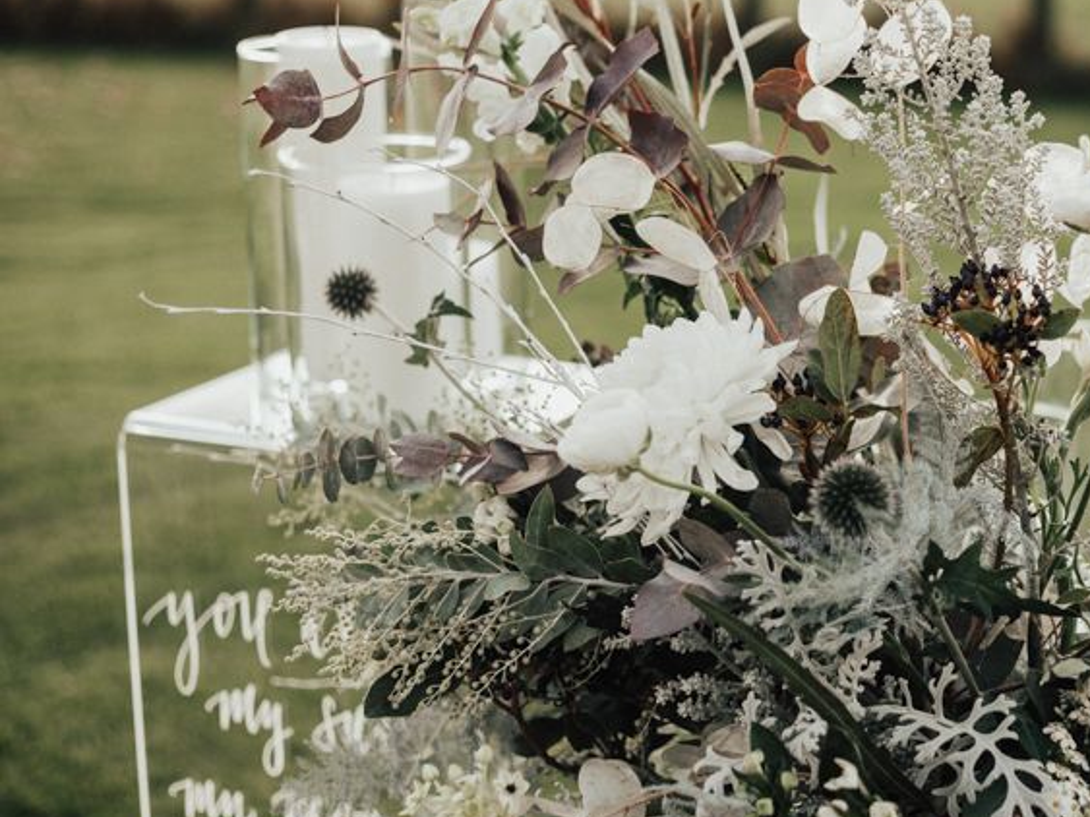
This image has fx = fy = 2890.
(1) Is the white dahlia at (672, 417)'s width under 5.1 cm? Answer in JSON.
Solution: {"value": false}
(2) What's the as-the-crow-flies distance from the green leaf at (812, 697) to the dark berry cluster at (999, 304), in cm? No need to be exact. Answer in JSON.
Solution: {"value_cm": 19}
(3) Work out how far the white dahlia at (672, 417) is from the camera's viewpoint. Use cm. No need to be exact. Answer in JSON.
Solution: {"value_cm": 125}
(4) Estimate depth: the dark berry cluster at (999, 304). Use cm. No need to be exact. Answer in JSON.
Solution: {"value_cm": 127}
